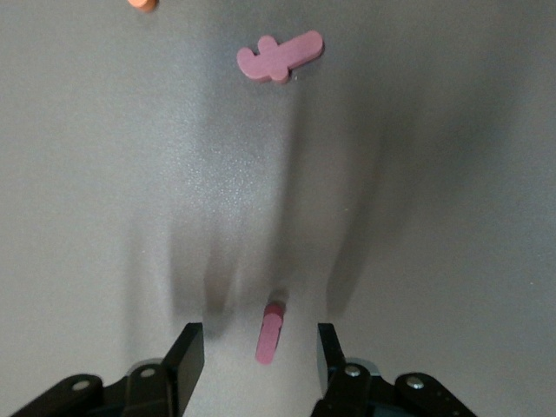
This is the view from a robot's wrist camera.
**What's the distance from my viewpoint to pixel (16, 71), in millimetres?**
It's 142 millimetres away.

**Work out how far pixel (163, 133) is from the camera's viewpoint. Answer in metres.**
I'd say 0.146 metres.

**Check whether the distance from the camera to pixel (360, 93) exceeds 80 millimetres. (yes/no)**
Yes.

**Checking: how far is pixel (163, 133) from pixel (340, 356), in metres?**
Best guess: 0.117 metres.

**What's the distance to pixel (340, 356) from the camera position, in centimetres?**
I'd say 12.7 centimetres.

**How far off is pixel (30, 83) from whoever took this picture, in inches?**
About 5.6 inches from the camera.

